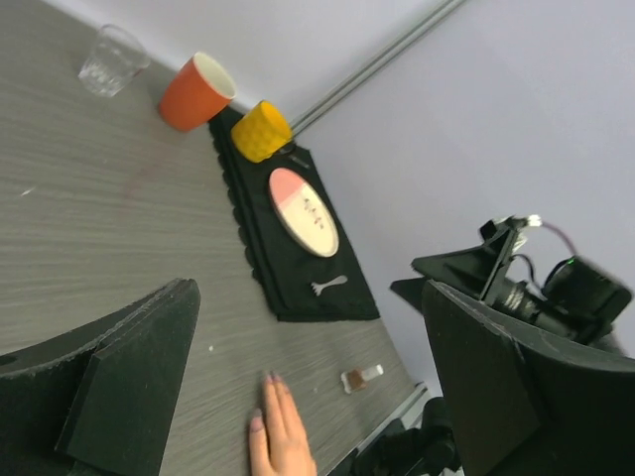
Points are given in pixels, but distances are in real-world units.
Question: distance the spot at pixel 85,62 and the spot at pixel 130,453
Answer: 54.3cm

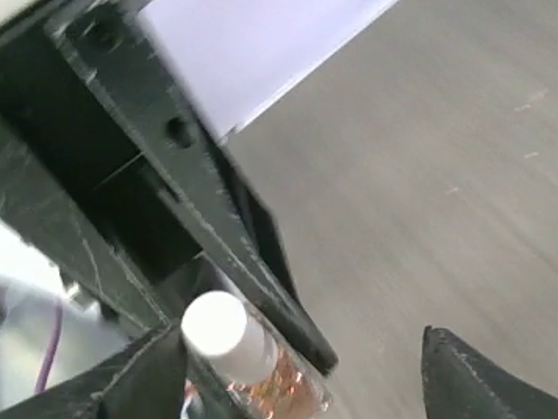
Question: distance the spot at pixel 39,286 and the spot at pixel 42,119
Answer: 31.9cm

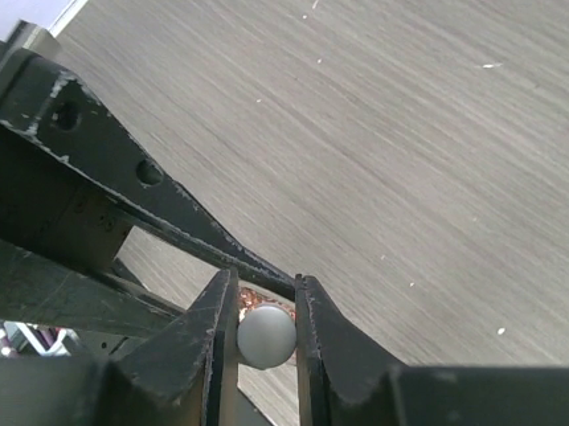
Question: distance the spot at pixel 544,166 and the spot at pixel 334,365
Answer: 43.0cm

